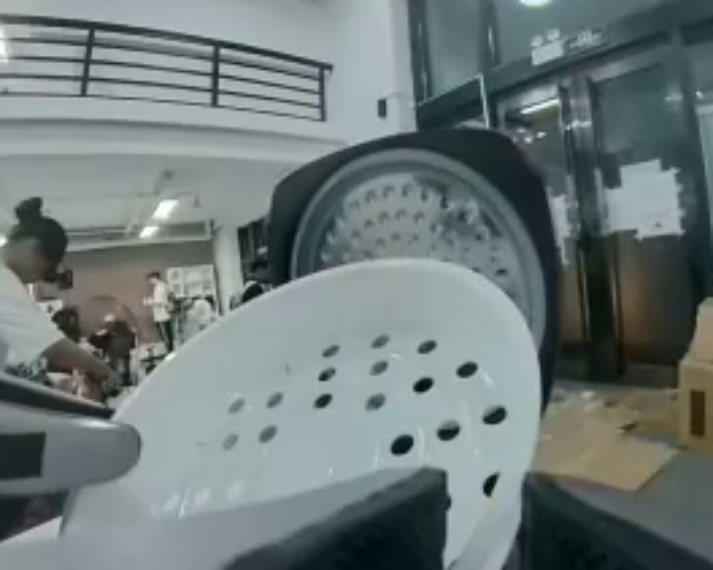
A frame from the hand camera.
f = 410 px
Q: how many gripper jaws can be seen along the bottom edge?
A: two of them
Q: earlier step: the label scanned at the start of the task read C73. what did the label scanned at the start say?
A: the scanned label said C73.
Q: How far is the spot at pixel x=498, y=236 from where the picture was taken, in meters?
A: 0.27 metres.
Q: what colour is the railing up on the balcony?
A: the railing is black.
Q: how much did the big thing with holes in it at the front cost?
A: i can't tell what it cost from a photo.
Q: Given the spot at pixel x=557, y=49 and the spot at x=325, y=390, return the one closer to the camera.
A: The spot at x=325, y=390.
